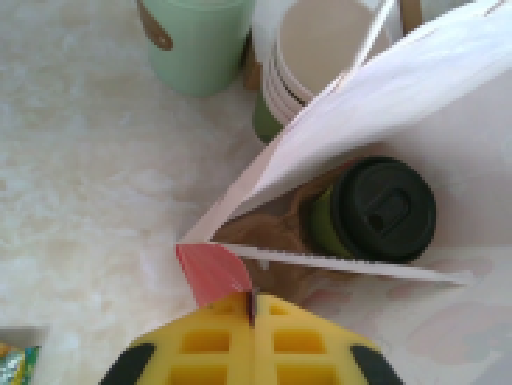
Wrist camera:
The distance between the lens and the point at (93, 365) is 11.6 in.
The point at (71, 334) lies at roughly 11.7 in from the camera.
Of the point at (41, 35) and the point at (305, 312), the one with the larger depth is the point at (41, 35).
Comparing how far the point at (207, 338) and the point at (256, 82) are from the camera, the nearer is the point at (207, 338).
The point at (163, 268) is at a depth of 12.6 in.
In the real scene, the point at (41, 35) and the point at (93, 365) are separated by 13.5 in, point to point.
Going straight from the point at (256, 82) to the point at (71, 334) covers 12.6 in.
